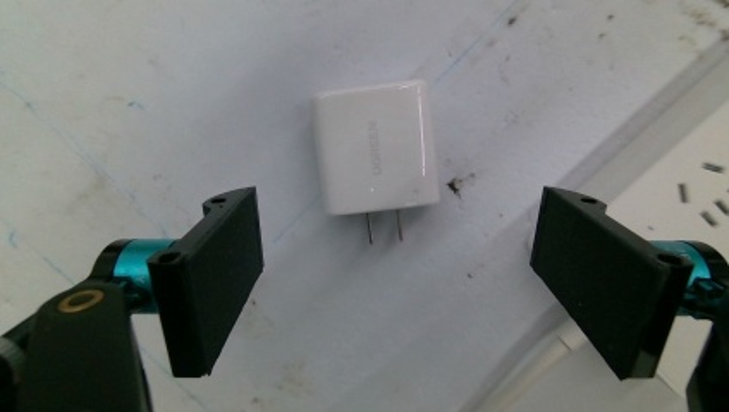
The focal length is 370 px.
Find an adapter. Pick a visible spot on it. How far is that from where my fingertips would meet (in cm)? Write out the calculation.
Where the fingertips would meet: at (396, 230), depth ≈ 11.4 cm
Adapter: at (373, 129), depth ≈ 14.0 cm
Forward = object depth - fingertip depth = 14.0 - 11.4 = 2.6 cm
Right of the fingertips ≈ -0.6 cm
Down from the fingertips ≈ -3.6 cm
Straight-line distance = √(forward² + right² + down²) = √(2.6² + (-0.6)² + (-3.6)²) = 4.5 cm
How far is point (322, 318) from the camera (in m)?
0.181
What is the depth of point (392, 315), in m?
0.179
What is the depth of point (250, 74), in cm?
16.8
